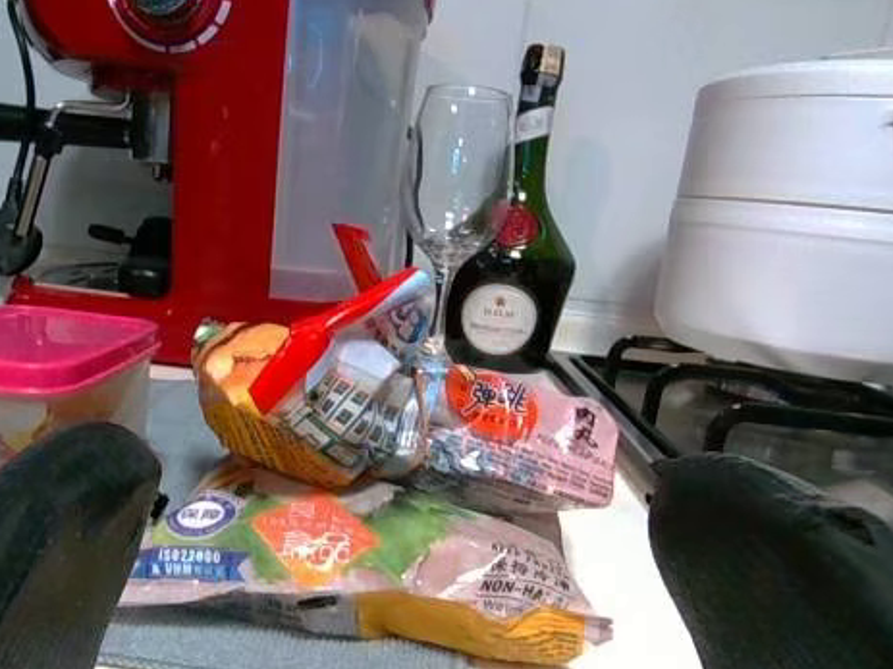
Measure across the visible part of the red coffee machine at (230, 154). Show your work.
True size ≈ 26.2 cm
Edge pixels: (20, 154), (402, 154)
Size in the image = 402 - 20 = 382 px
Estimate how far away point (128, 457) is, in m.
0.096
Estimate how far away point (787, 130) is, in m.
0.442
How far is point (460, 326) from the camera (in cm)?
59.7
